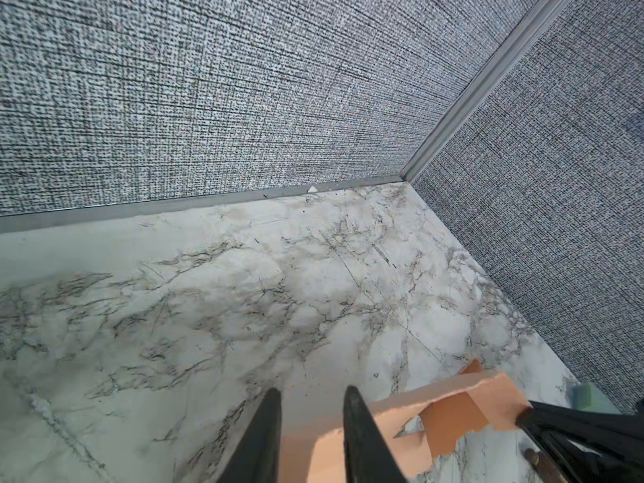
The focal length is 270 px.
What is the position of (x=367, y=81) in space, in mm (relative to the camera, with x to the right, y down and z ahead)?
(70, -238, 438)

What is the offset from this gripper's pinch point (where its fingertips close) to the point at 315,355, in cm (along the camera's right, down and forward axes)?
(-0.3, 7.1, 21.5)

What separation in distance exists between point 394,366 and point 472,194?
20.19 inches

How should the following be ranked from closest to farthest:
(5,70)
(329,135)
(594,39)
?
1. (5,70)
2. (329,135)
3. (594,39)

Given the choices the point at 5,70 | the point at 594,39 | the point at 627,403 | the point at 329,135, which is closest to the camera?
the point at 5,70

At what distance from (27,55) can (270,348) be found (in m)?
0.309

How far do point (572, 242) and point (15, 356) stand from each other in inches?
33.28

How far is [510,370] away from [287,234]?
0.432 metres

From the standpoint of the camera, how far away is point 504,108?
2.052 ft

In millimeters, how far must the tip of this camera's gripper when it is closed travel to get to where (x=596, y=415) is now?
180

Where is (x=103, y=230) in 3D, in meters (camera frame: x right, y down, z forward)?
(-0.223, -0.010, 0.262)

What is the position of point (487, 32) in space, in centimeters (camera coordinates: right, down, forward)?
(30.7, -36.7, 53.1)

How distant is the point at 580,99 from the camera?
0.547m

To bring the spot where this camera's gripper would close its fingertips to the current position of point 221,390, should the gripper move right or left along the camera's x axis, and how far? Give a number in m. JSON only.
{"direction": "left", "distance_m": 0.088}

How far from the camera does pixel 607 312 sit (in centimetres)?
56.7

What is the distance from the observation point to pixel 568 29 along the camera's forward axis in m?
0.542

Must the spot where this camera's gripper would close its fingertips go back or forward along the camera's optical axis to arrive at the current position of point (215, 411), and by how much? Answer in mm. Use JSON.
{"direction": "forward", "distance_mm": 135}

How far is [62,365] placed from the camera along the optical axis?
196mm

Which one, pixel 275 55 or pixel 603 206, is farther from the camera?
pixel 603 206

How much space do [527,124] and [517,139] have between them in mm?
30

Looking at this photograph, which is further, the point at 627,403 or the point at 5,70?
the point at 627,403

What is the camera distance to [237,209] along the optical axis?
1.222 ft

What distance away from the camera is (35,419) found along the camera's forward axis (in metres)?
0.173

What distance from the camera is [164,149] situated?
0.313m

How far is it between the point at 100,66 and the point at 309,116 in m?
0.261

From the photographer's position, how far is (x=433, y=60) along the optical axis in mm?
499

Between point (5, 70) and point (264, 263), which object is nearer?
point (5, 70)
